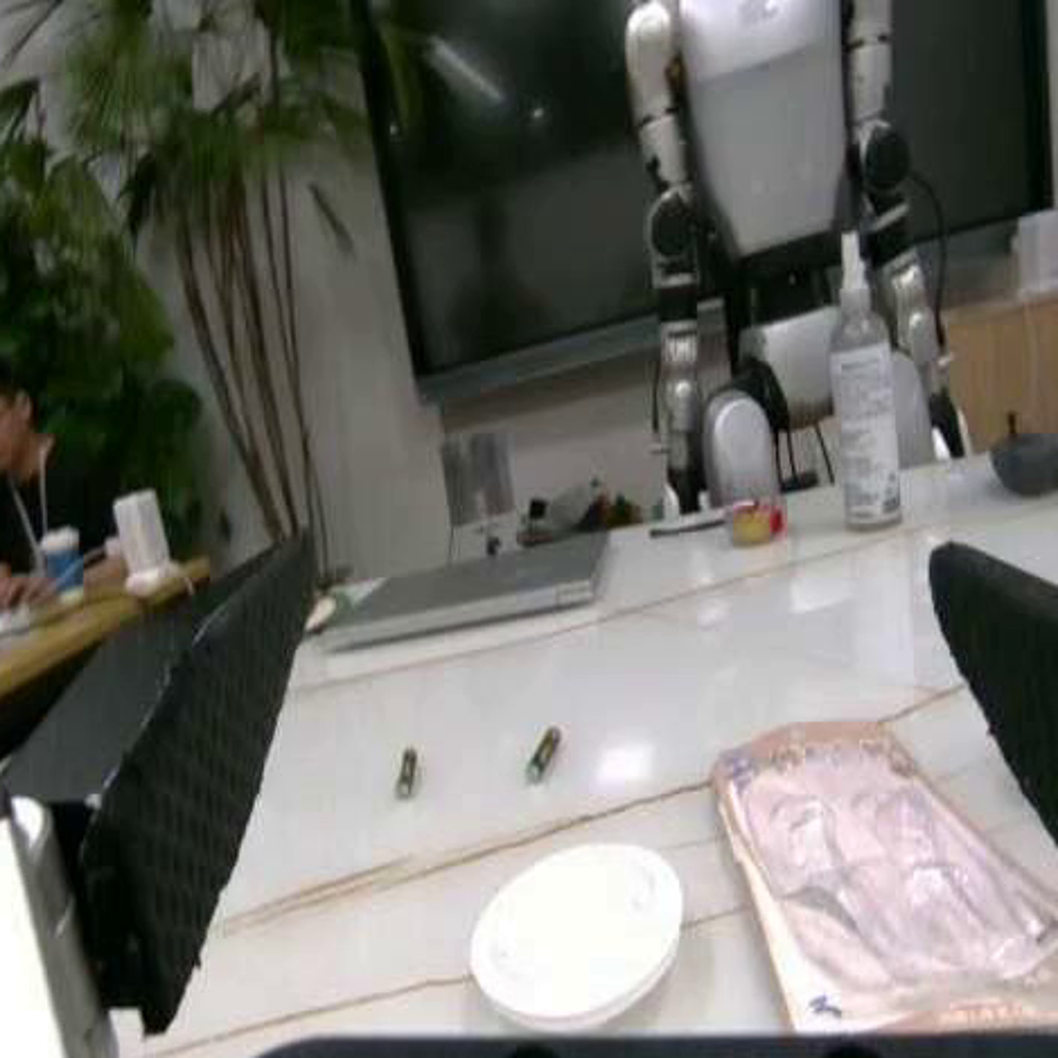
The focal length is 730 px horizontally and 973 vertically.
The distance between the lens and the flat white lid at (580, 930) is 34.0 cm.
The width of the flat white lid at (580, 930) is 9.6 cm.
